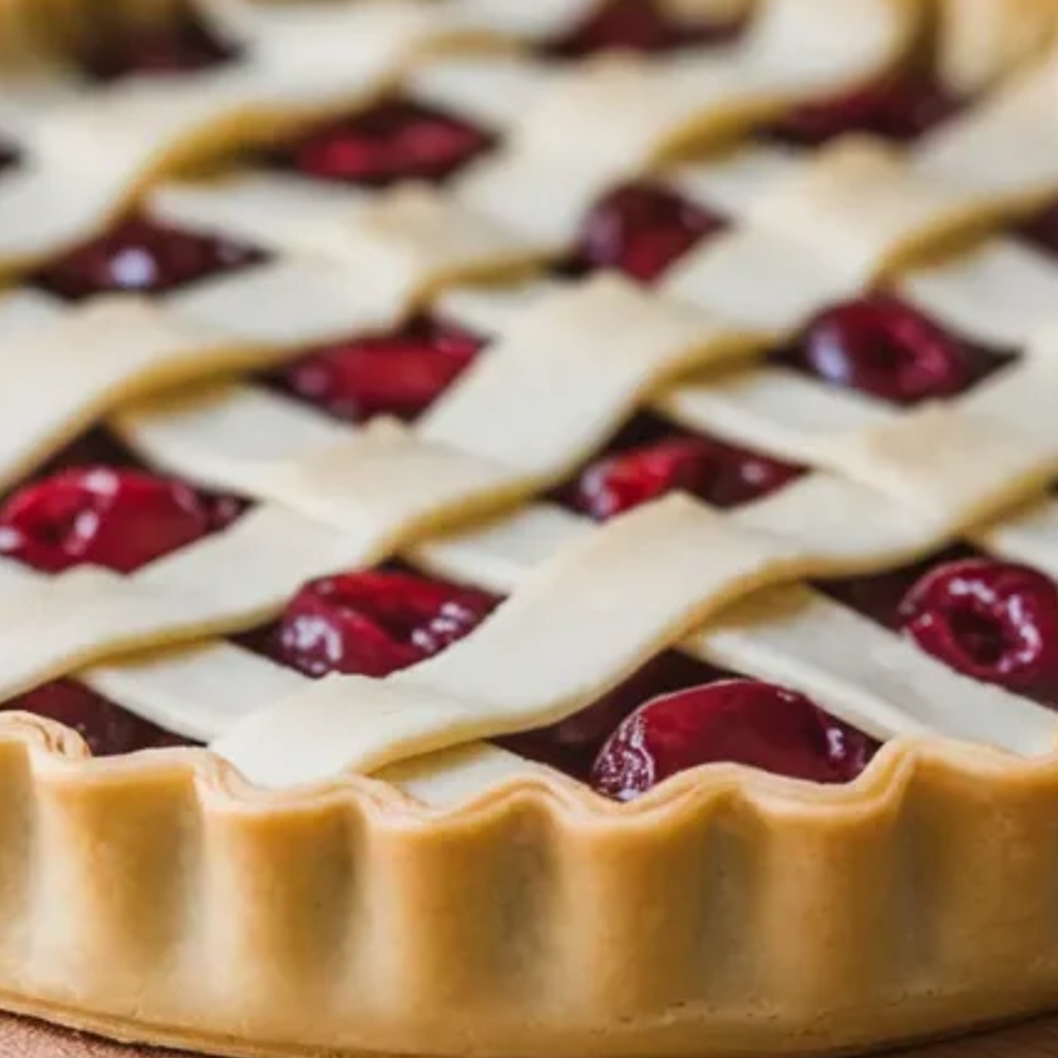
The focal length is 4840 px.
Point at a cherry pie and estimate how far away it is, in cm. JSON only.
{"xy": [509, 479], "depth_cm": 50.8}
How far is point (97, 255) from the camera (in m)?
0.564
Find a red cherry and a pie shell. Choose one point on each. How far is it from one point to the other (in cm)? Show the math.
Red cherry: at (728, 736), depth ≈ 46.4 cm
Pie shell: at (521, 859), depth ≈ 44.8 cm
Gap in the image plane ≈ 2.2 cm
Depth gap = 46.4 − 44.8 = 1.6 cm
Straight-line distance = √(gap in the image plane² + depth gap²) = √(2.2² + 1.6²) = 2.7 cm
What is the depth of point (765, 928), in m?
0.449
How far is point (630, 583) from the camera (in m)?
0.484
